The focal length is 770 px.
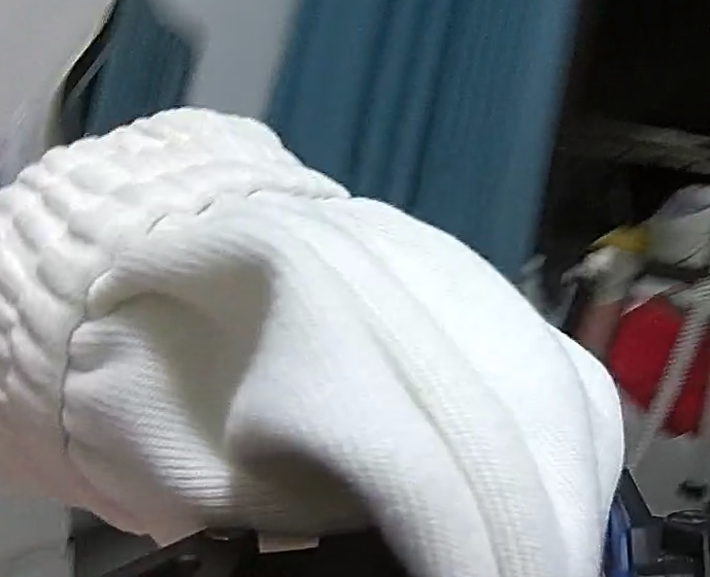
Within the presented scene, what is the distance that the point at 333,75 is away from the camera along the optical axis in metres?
2.405

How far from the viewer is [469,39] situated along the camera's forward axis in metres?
2.157

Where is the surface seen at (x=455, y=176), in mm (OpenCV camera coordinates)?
(280, -315, 2161)

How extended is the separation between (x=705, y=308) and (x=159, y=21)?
62.91 inches

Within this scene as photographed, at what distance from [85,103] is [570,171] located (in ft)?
4.727

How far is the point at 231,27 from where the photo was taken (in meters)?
2.290

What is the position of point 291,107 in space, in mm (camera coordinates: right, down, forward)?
(-221, -580, 2477)

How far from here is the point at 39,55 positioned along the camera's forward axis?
1764 millimetres

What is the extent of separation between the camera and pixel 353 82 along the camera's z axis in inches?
92.97

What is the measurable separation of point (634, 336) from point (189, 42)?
4.887 ft

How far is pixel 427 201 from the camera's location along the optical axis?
2208 millimetres

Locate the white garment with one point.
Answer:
(291, 344)

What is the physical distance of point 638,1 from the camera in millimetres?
2162

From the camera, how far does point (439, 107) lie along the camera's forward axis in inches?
87.13

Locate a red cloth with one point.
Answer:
[703, 365]
